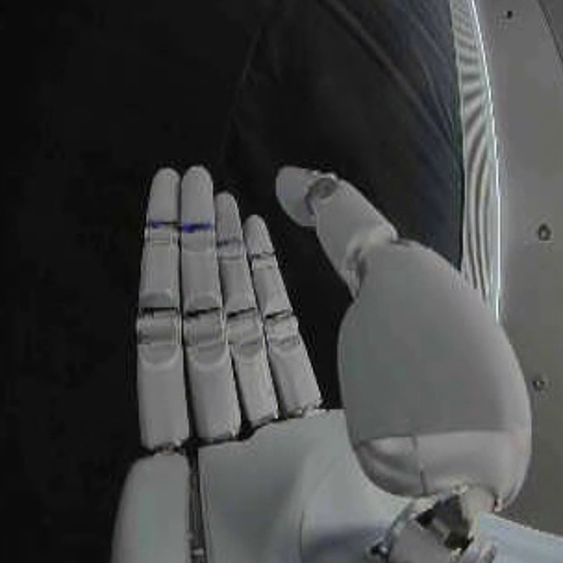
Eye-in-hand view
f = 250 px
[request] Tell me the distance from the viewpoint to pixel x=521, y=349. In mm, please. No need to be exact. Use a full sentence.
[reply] From where the picture was taken, pixel x=521, y=349 is about 988 millimetres away.
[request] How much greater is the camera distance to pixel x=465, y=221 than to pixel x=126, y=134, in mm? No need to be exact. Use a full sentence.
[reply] The depth gap between pixel x=126, y=134 and the farther pixel x=465, y=221 is 624 millimetres.
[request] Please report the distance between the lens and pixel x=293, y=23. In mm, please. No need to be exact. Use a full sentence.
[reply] Pixel x=293, y=23 appears at a camera distance of 593 millimetres.
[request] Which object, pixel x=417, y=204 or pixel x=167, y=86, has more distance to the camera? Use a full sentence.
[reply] Checking pixel x=417, y=204 against pixel x=167, y=86, the farther from the camera turns out to be pixel x=417, y=204.
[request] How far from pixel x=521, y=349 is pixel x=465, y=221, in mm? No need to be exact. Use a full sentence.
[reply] The actual distance between pixel x=465, y=221 and pixel x=521, y=349 is close to 707 millimetres.
